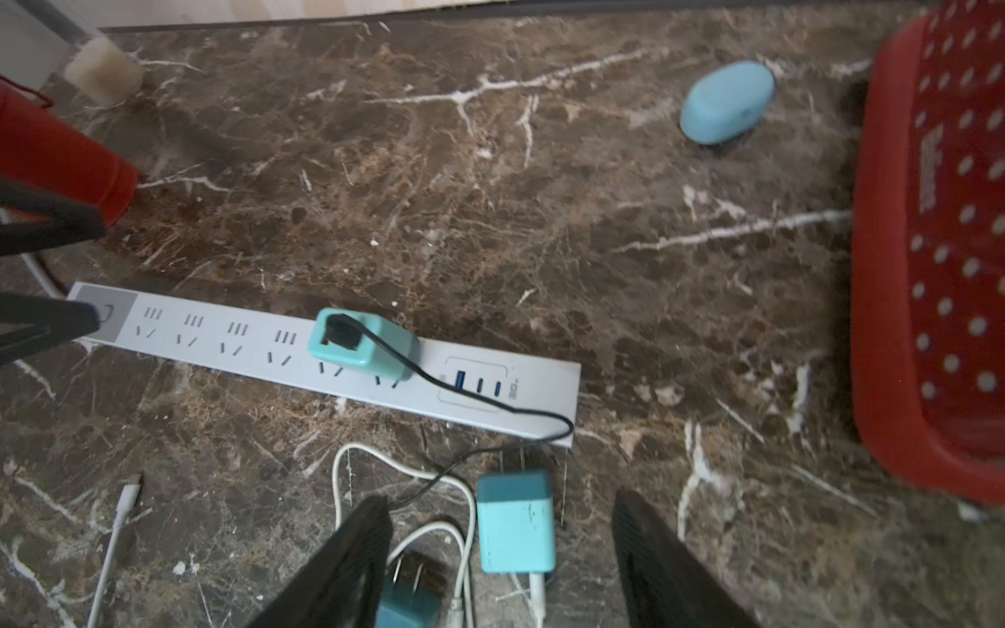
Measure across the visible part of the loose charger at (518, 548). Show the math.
Real size ≈ 4.1 cm
Opposite edges: (480, 551), (556, 546)
Apparent size = √((556 - 480)² + (551 - 546)²) = 76 px
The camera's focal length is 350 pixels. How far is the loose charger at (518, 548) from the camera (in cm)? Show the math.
Distance from the camera = focal length × real size / apparent size = 350 × 4.1 / 76 = 18.9 cm
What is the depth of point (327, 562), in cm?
6.9
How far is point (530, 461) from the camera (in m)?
0.22
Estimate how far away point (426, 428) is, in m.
0.24
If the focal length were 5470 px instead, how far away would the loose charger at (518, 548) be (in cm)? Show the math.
Distance from the camera = focal length × real size / apparent size = 5470 × 4.1 / 76 = 295.1 cm
